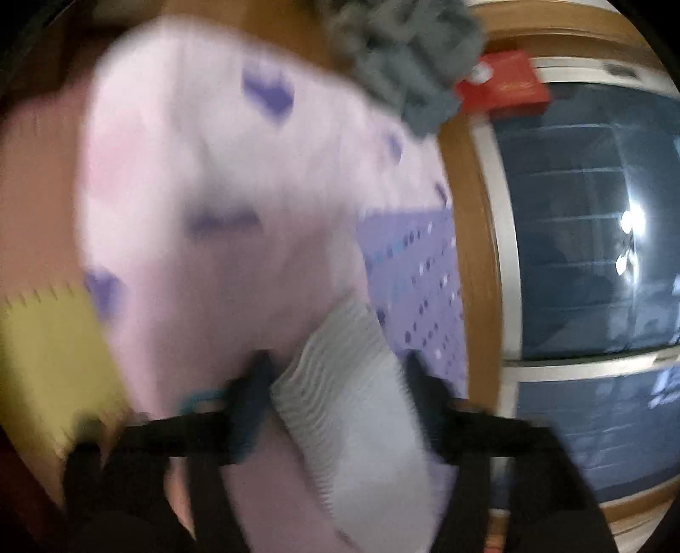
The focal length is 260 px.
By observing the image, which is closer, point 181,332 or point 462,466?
point 462,466

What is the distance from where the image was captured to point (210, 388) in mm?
104

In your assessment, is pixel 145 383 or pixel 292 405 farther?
pixel 292 405

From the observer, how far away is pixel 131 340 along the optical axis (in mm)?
78

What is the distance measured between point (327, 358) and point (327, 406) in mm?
32

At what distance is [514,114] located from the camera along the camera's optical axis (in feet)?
1.15

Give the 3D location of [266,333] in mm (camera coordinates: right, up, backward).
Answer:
(-38, -25, -133)

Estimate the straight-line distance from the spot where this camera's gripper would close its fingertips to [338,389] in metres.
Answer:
0.05

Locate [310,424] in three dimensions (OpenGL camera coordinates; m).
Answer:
(-0.017, -0.086, -0.146)

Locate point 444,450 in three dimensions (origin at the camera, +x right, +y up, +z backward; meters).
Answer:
(0.033, -0.051, -0.065)

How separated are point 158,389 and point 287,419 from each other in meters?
0.08

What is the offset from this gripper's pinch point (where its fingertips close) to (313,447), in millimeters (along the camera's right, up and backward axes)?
(-15, -70, -15)

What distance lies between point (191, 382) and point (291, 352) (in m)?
0.06

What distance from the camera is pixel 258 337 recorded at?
5.09 inches

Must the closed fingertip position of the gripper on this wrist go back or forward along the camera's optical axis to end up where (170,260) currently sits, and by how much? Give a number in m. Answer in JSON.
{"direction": "back", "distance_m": 0.037}

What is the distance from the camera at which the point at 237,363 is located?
0.386 ft

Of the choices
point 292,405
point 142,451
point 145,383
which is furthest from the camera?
point 292,405

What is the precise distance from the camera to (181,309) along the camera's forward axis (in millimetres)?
97

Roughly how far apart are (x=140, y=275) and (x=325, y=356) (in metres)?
0.12

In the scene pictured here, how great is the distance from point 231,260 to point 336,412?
11.8cm

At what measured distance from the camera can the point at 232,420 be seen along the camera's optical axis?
6.9cm

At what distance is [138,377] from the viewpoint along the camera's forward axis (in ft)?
0.26

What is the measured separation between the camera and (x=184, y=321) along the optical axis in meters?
0.10

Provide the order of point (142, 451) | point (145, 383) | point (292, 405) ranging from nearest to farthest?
point (142, 451), point (145, 383), point (292, 405)

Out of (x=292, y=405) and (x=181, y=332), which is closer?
(x=181, y=332)

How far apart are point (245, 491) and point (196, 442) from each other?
3.43 inches

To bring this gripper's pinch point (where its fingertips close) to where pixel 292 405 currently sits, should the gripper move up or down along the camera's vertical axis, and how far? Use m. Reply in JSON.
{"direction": "down", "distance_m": 0.034}
